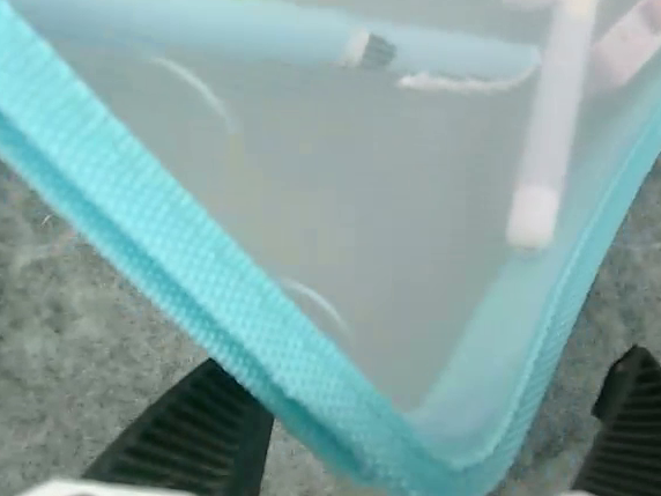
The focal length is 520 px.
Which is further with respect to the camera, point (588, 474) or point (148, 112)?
point (148, 112)

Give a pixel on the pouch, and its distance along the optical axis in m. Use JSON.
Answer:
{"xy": [347, 236], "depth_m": 0.160}

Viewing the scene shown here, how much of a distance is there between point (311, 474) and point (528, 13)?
167 mm

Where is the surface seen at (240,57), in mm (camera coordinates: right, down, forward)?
(-26, -55, 151)

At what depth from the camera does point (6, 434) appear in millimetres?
169

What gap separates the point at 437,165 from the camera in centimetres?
16.7

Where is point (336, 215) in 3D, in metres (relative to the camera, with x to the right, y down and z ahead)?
(0.002, -0.010, 0.160)

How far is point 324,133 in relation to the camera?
15.9 cm

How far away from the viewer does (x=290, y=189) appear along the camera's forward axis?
15.8cm

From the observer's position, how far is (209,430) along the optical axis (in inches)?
3.40

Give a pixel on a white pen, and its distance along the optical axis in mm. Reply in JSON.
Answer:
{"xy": [549, 120], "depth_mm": 164}

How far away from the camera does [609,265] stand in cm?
19.0

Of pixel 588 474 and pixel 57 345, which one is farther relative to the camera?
pixel 57 345

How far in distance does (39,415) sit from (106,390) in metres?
0.022

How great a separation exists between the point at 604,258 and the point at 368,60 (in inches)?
4.45

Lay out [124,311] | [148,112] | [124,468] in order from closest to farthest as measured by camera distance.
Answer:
[124,468] < [148,112] < [124,311]

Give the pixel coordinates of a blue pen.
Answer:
(197, 27)

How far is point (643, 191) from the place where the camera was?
0.190m

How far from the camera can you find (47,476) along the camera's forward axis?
0.171 metres

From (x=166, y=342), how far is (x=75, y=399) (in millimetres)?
33
